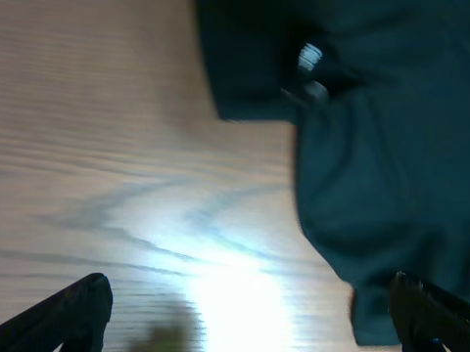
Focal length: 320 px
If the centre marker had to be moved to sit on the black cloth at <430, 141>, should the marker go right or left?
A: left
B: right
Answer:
B
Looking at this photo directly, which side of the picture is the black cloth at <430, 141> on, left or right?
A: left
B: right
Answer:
B
